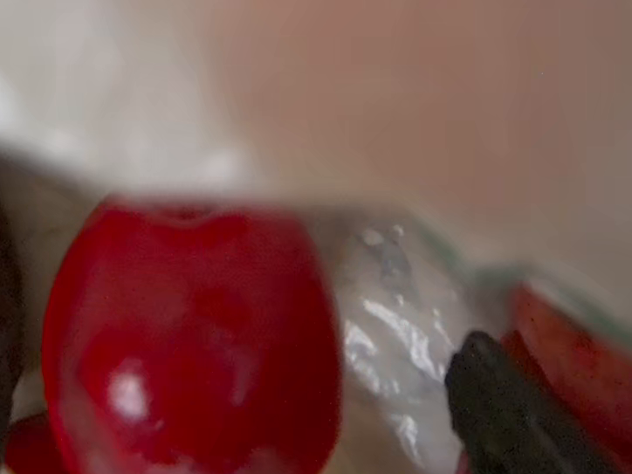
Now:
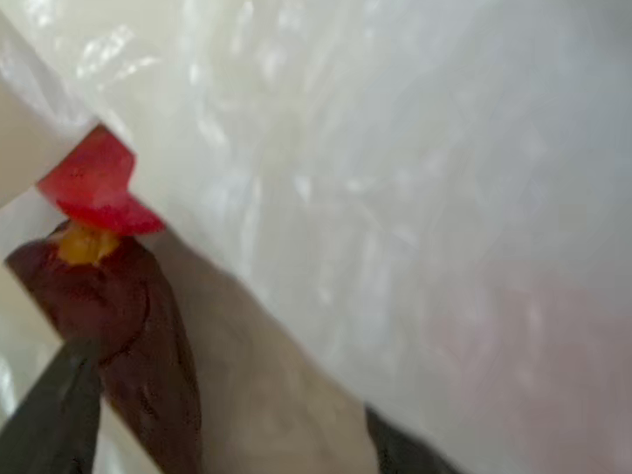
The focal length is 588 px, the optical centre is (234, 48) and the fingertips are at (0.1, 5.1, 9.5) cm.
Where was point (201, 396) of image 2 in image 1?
[20, 259]
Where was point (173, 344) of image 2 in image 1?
out of view
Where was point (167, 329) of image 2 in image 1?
out of view
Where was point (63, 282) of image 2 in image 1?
out of view
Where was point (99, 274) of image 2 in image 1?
out of view
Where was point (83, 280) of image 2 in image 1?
out of view
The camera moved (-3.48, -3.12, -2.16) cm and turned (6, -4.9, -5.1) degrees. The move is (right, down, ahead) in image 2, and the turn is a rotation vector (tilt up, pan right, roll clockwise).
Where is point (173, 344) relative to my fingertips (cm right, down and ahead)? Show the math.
Match in image 1: out of view, so can't triangulate
Depth: about 15.7 cm
Right of the camera: about -1.6 cm
Down from the camera: about 7.4 cm
Offset = (right, down, depth) - fingertips = (-1.6, 7.4, 15.7) - (0.1, 5.1, 9.5) = (-1.7, 2.3, 6.2) cm
Is that point where the fingertips would close? no
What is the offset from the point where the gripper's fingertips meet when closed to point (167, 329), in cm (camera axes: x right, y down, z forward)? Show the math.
Match in image 1: out of view, so can't triangulate
Depth: about 15.6 cm
Right of the camera: about -1.8 cm
Down from the camera: about 7.0 cm
Offset = (right, down, depth) - fingertips = (-1.8, 7.0, 15.6) - (0.1, 5.1, 9.5) = (-1.9, 1.9, 6.1) cm
Is that point where the fingertips would close? no
